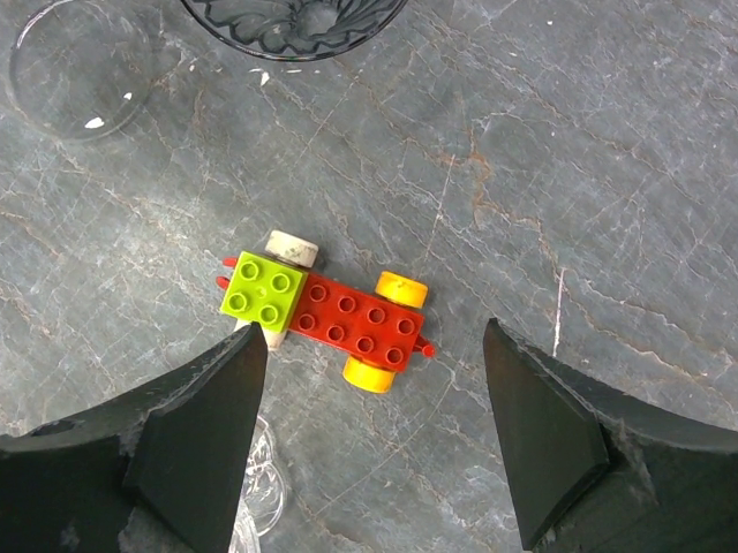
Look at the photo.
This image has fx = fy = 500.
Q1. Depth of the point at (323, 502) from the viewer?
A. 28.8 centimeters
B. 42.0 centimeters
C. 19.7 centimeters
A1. A.

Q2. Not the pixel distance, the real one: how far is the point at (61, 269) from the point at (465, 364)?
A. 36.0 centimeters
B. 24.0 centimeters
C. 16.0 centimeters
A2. B.

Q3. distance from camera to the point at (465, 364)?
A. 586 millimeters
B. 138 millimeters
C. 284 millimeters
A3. C.

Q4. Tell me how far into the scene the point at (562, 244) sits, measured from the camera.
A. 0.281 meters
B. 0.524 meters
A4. A.

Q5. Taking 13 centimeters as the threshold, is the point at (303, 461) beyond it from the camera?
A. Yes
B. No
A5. A.

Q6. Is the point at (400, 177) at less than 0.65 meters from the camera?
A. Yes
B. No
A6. A.

